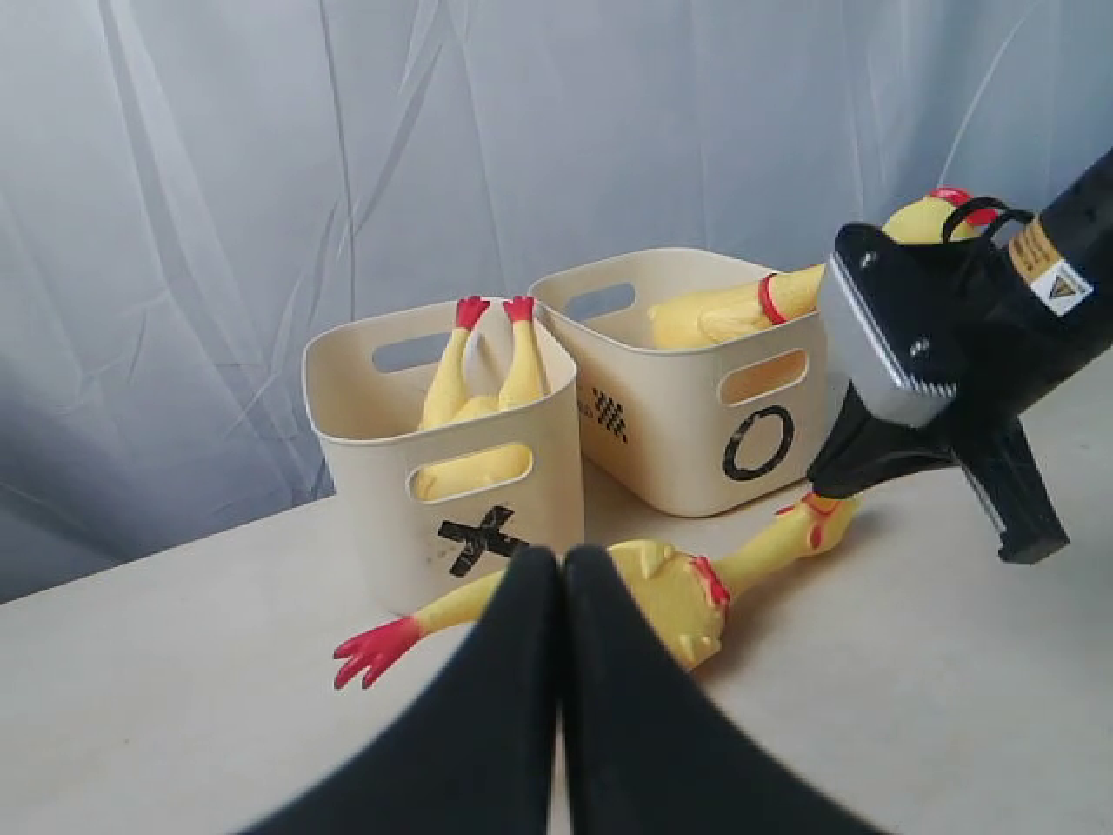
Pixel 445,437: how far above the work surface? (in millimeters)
It's 138 mm up.
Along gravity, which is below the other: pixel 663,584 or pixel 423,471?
Pixel 663,584 is lower.
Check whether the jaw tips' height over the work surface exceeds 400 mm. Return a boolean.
false
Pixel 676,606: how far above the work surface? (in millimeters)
Its height is 46 mm.
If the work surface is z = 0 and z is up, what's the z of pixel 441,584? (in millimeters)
Its height is 29 mm.
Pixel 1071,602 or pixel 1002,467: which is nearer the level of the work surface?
It's pixel 1071,602.
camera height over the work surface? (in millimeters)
The camera is at 366 mm.
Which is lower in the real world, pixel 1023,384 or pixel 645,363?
It's pixel 645,363.
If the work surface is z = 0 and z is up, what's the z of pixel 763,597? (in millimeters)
Its height is 0 mm.
